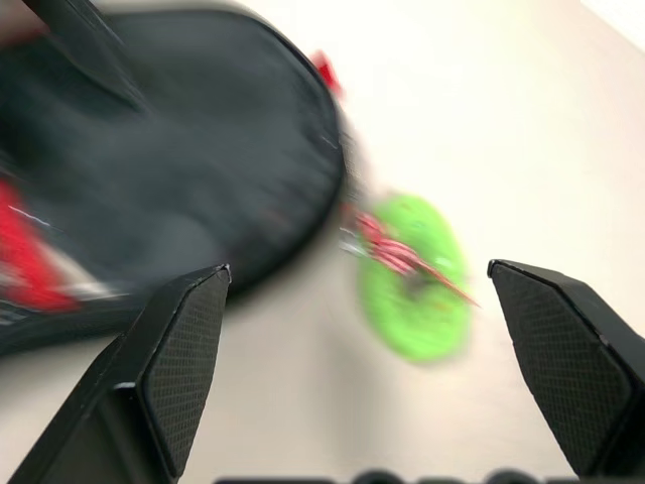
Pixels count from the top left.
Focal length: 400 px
[INFO] the surface at [270, 179] ↔ the surface at [618, 441] distance: 0.162m
[INFO] the surface at [391, 359] depth estimate: 0.186m
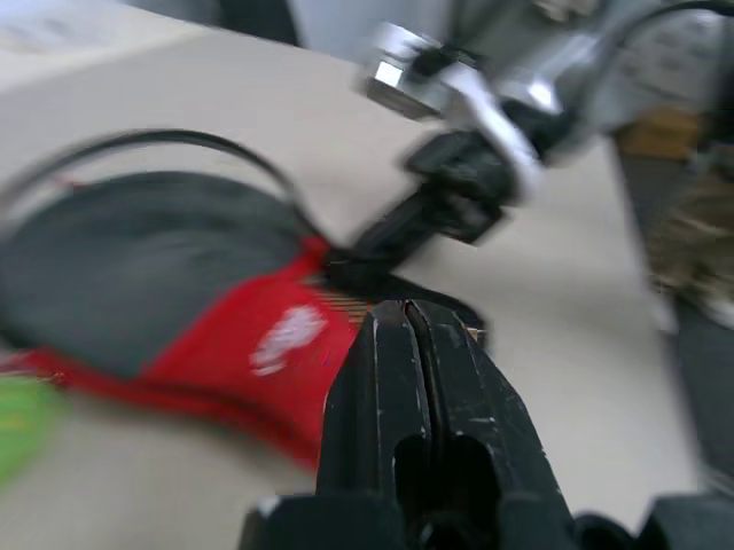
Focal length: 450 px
[INFO] the surface at [653, 313] ↔ the surface at [345, 249] distance: 0.208m
[INFO] the surface at [658, 77] depth estimate: 0.226m
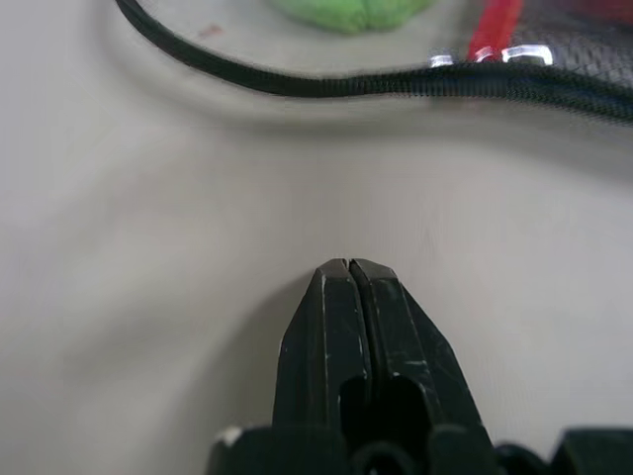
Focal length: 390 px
[INFO] the surface at [592, 40] ↔ the surface at [376, 269] distance: 0.113m
[INFO] the surface at [437, 74] depth estimate: 0.108m
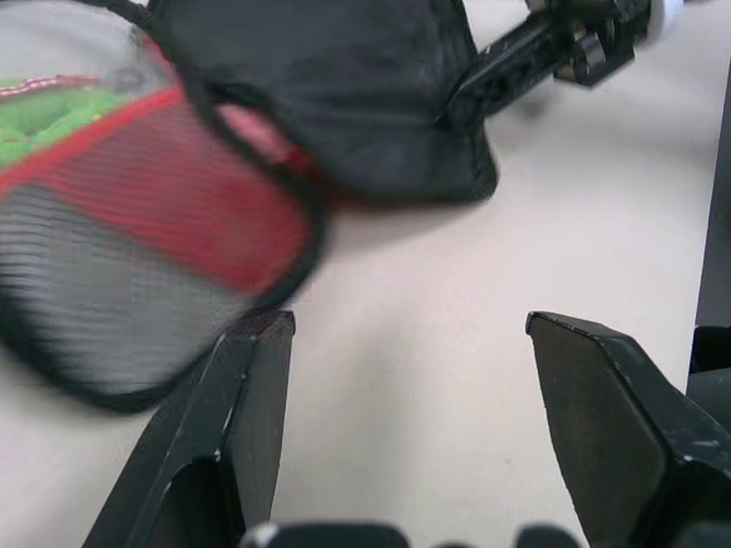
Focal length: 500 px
[INFO] the surface at [409, 401] ↔ the surface at [620, 10] distance: 0.194m
[INFO] the surface at [441, 252] depth estimate: 0.214m
